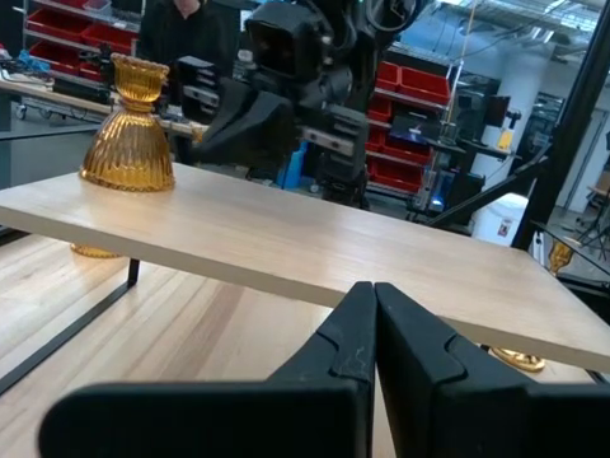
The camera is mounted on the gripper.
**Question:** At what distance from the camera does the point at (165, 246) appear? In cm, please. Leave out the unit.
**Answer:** 23.7

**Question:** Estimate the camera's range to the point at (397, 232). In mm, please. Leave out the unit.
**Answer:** 368

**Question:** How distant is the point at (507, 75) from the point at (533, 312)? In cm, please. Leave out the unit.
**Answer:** 410.4

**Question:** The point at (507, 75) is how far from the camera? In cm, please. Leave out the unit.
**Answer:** 367.4

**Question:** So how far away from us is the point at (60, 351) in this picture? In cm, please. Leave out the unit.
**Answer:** 34.9

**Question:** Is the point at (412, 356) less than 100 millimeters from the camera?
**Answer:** Yes.

